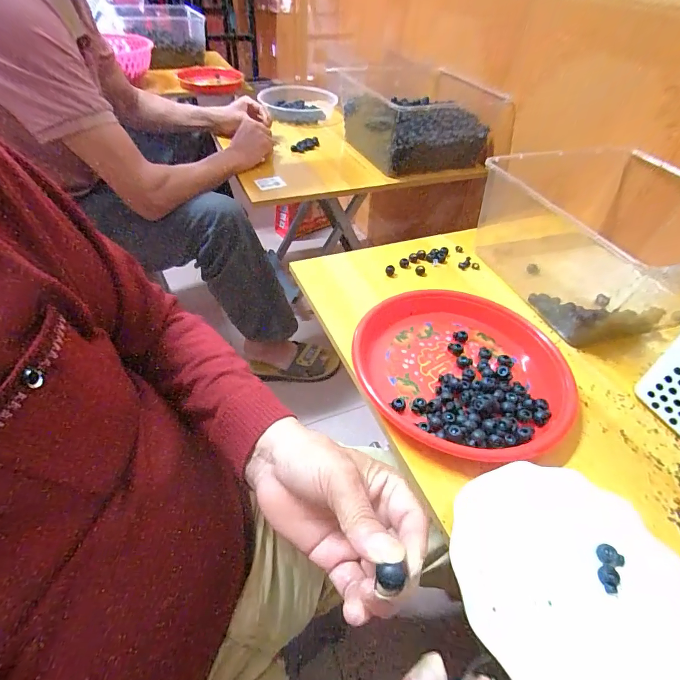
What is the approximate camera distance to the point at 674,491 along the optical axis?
1.243 feet

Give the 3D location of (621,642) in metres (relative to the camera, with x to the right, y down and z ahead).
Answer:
(0.212, 0.229, 0.279)

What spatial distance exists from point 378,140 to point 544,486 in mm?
860

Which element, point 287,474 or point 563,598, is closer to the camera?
point 287,474

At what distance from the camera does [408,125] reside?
90.6 cm

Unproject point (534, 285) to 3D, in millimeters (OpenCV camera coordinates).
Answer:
(322, -90, 633)

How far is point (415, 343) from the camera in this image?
488mm

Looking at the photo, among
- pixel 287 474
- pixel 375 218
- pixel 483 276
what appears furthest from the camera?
pixel 375 218

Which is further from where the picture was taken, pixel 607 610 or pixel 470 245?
pixel 470 245

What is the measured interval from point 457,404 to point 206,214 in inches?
22.61

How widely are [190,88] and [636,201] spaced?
1298 mm

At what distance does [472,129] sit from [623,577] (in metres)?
0.880

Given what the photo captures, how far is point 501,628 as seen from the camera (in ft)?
0.903

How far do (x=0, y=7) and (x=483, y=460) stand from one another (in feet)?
2.593

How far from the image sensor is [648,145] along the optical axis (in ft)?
2.160

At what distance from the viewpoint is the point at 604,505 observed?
34.3cm

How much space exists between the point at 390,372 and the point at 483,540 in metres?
0.200

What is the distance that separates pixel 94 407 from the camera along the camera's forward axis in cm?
28.9

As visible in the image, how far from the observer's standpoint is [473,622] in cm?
27.6

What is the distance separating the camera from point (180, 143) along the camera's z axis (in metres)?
0.935

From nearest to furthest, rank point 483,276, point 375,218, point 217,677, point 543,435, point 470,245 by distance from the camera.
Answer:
1. point 217,677
2. point 543,435
3. point 483,276
4. point 470,245
5. point 375,218

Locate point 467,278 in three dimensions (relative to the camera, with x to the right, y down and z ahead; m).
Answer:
(0.207, -0.100, 0.621)
